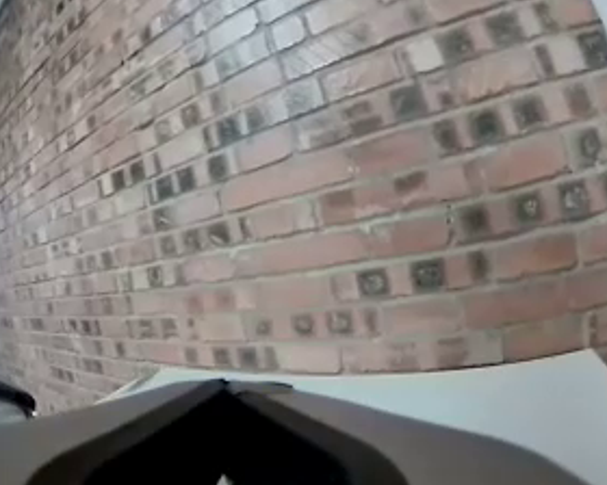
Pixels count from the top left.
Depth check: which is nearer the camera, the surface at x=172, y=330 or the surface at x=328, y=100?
The surface at x=328, y=100

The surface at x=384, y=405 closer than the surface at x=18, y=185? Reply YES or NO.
YES

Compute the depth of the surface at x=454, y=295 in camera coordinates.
~471 mm

